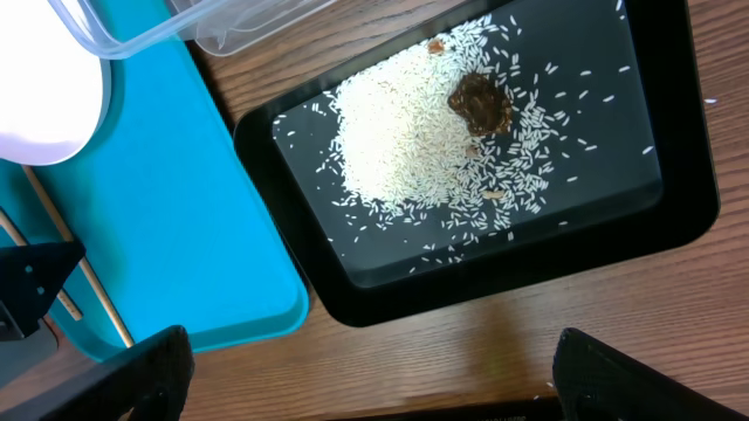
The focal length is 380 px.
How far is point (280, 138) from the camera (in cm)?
29.4
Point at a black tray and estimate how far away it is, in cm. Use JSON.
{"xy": [638, 208], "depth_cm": 26.8}
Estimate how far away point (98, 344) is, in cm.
42.9
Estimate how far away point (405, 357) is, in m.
0.363
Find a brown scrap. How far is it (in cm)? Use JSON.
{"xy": [480, 103], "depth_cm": 23.8}
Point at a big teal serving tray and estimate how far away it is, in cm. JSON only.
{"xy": [155, 194], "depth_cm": 33.8}
